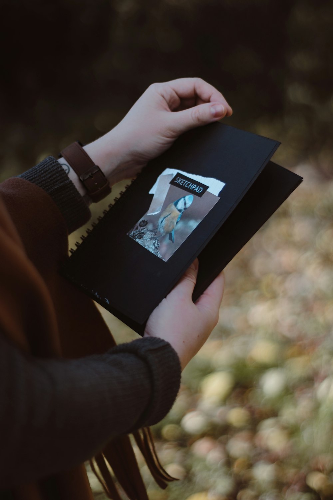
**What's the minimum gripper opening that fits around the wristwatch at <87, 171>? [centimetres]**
Somewhere near 2.1 centimetres.

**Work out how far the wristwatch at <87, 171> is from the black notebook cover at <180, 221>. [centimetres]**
Around 11.9 centimetres.

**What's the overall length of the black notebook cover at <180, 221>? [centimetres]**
Best guess, 20.9 centimetres.

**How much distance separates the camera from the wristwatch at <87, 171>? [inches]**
Its depth is about 20.5 inches.

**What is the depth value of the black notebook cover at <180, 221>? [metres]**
The camera is 0.458 metres from the black notebook cover at <180, 221>.

